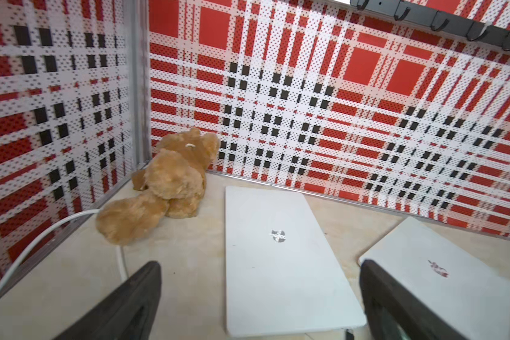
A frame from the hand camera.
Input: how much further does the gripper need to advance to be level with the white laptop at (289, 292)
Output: 13.2 cm forward.
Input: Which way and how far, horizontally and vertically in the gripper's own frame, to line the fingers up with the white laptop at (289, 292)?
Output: Move 4.9 cm right and 23.4 cm down.
